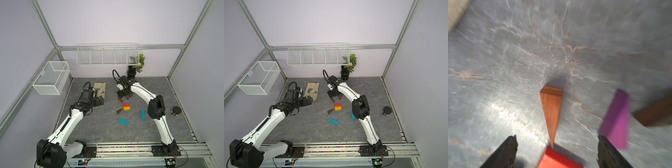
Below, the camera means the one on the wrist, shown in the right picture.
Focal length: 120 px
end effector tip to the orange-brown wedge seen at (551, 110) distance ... 4.2cm
